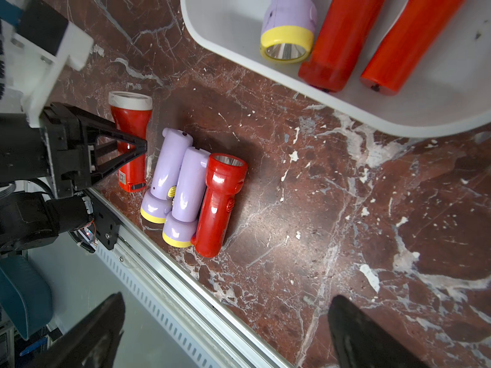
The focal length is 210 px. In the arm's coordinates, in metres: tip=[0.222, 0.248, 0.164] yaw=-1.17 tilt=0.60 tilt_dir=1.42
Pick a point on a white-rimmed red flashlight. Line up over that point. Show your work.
White-rimmed red flashlight: at (129, 124)
Where the gripper would land: (297, 213)
Offset right in the picture ≈ -0.185 m
Offset up in the picture ≈ 0.091 m
Picture right, in the arm's axes = (cos(yaw), sin(yaw)) = (cos(-1.17), sin(-1.17)) = (0.390, -0.921)
Picture up, in the arm's axes = (-sin(yaw), cos(yaw)) = (0.921, 0.390)
Move = offset right × picture right + offset up × picture up = -0.185 × (0.390, -0.921) + 0.091 × (0.921, 0.390) = (0.012, 0.206) m
Goal = tip + move = (0.222, 0.248) + (0.012, 0.206) = (0.234, 0.454) m
Length of the move = √(0.012² + 0.206²) = 0.206 m
Already lined up (within 0.02 m)? 0.206 ≥ 0.02, so no
